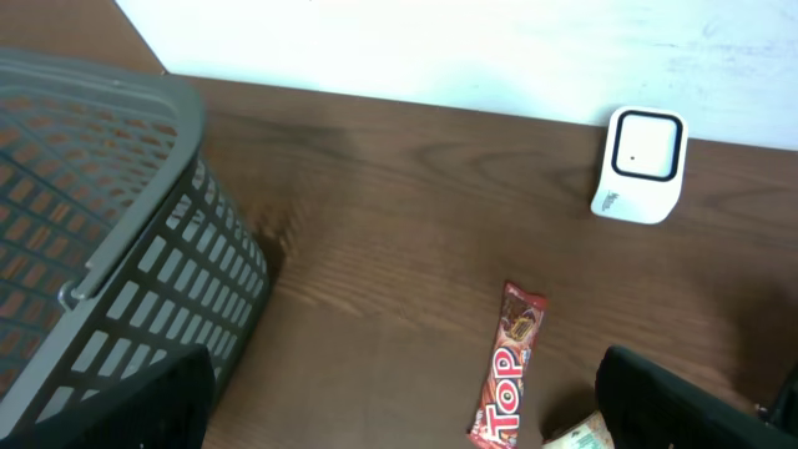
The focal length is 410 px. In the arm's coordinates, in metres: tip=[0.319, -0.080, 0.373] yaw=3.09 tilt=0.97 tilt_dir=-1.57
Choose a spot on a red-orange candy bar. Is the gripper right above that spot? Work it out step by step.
Red-orange candy bar: pixel (494, 429)
Spot straight below the gripper: (426, 432)
Gap right in the image ≈ 0.070 m
Gap up in the image ≈ 0.003 m
Image right, in the arm's axes = (cos(yaw), sin(yaw)) = (cos(3.09), sin(3.09)) = (-0.999, 0.052)
Image up, in the arm's axes = (-sin(yaw), cos(yaw)) = (-0.052, -0.999)
Move = gap right × image right + gap up × image up = 0.070 × (-0.999, 0.052) + 0.003 × (-0.052, -0.999) = (-0.070, 0.001) m
New position = tip + move = (0.319, -0.080) + (-0.070, 0.001) = (0.249, -0.079) m
Length of the move = √((-0.070)² + 0.001²) = 0.070 m
Lined up (within 0.02 m)? 0.070 ≥ 0.02, so no
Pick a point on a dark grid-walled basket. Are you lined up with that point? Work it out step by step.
Dark grid-walled basket: pixel (134, 280)
Spot straight below the gripper: (426, 432)
Gap right in the image ≈ -0.198 m
Gap up in the image ≈ 0.086 m
Image right, in the arm's axes = (cos(yaw), sin(yaw)) = (cos(3.09), sin(3.09)) = (-0.999, 0.052)
Image up, in the arm's axes = (-sin(yaw), cos(yaw)) = (-0.052, -0.999)
Move = gap right × image right + gap up × image up = -0.198 × (-0.999, 0.052) + 0.086 × (-0.052, -0.999) = (0.193, -0.096) m
New position = tip + move = (0.319, -0.080) + (0.193, -0.096) = (0.512, -0.176) m
Length of the move = √(0.193² + (-0.096)²) = 0.216 m
Lined up (within 0.02 m)? 0.216 ≥ 0.02, so no
